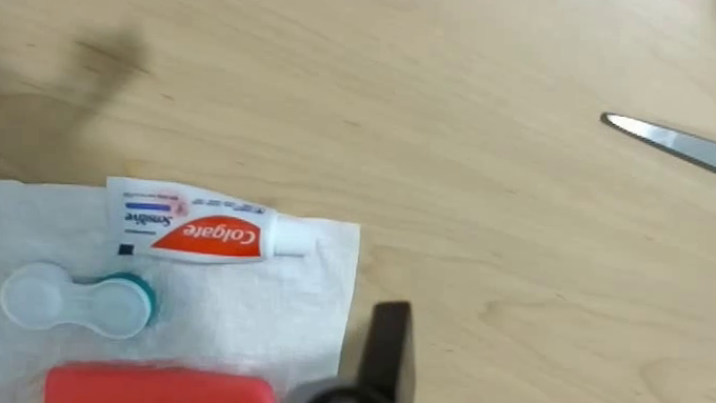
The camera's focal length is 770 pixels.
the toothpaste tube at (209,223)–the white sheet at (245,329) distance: 6 centimetres.
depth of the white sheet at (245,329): 40 centimetres.
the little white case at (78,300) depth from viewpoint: 39 centimetres.
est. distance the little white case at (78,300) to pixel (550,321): 23 centimetres.
